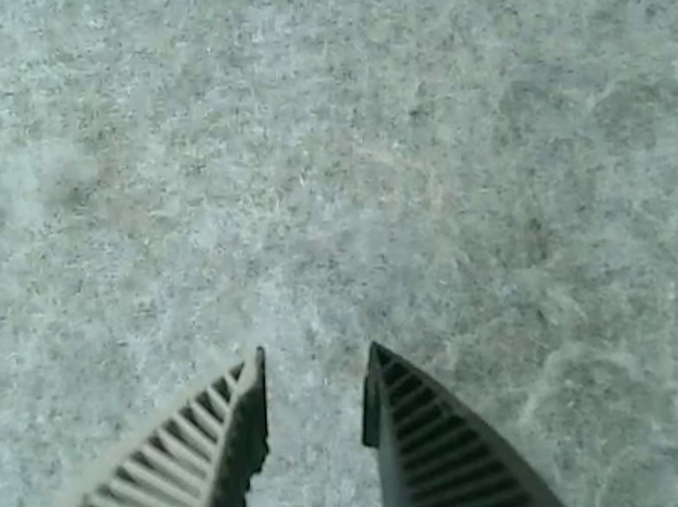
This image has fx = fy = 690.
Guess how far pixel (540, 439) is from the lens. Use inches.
approximately 6.7 in
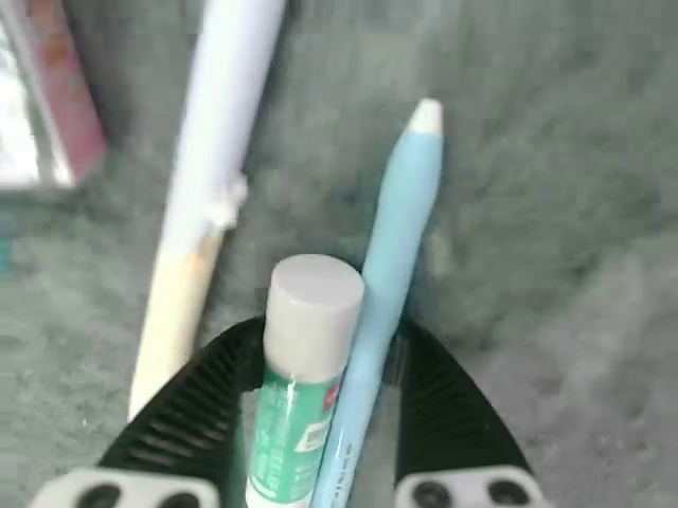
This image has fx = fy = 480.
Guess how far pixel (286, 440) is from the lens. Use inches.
approximately 4.4 in
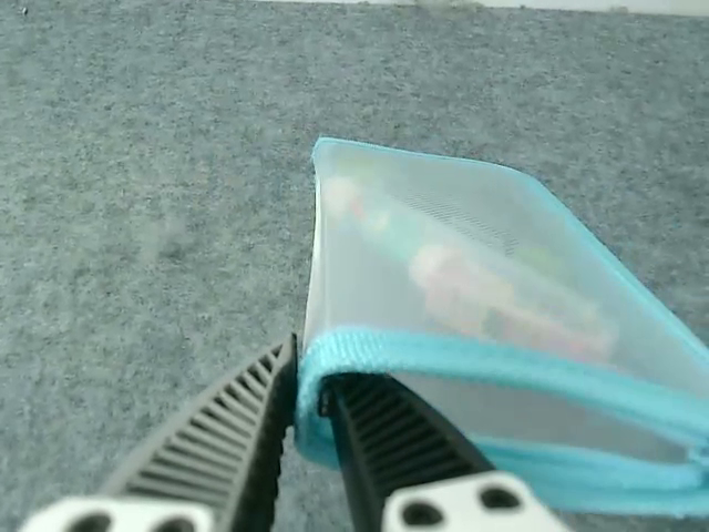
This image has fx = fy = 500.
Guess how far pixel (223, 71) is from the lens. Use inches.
approximately 11.7 in
